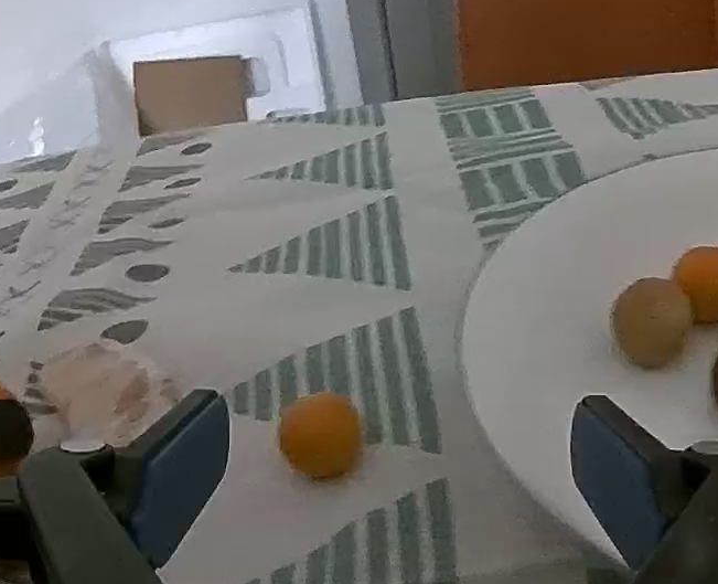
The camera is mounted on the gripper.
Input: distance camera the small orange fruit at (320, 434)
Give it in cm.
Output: 23.3 centimeters
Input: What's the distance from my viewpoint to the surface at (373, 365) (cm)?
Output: 27.5 centimeters
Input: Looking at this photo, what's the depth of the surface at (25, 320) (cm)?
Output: 32.3 centimeters
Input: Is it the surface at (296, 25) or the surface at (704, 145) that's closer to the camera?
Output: the surface at (704, 145)
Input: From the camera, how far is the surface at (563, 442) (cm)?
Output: 20.0 centimeters
